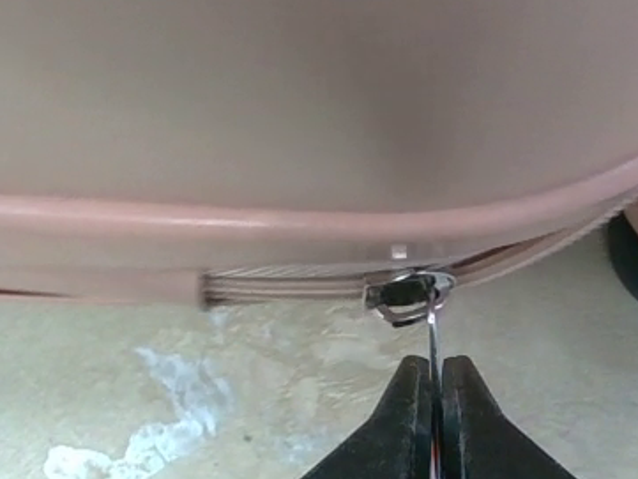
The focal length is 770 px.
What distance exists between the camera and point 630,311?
22.2cm

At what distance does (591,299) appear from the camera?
225 mm

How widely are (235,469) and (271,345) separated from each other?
0.036 meters

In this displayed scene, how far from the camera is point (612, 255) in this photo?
0.224 meters

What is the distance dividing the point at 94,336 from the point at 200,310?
31 millimetres

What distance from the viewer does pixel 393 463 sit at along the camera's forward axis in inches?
3.52

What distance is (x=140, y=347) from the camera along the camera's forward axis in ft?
0.774

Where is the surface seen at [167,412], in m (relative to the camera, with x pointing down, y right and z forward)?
(0.050, -0.043, 0.231)

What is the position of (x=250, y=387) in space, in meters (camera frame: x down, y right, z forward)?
(0.043, -0.019, 0.230)

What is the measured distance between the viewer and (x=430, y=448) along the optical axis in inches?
3.93

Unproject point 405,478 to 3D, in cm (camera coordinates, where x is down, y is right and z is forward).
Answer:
(2.7, 1.0, 8.5)

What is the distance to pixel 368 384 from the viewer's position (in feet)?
0.741

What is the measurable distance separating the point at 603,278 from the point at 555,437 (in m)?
0.050

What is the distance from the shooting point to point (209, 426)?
22.8 centimetres

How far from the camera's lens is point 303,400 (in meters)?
0.227
